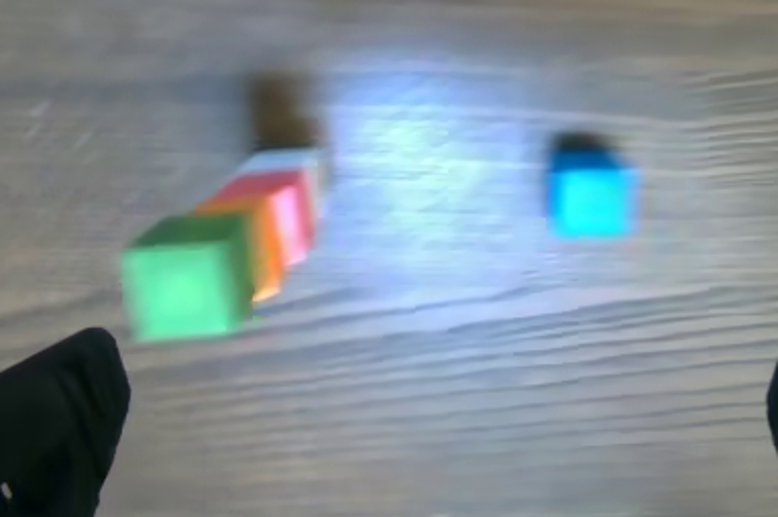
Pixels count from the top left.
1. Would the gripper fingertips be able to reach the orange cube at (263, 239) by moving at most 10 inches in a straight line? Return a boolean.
true
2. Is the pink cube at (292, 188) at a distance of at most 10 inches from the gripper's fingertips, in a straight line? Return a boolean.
true
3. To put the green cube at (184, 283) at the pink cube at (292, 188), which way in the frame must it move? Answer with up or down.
up
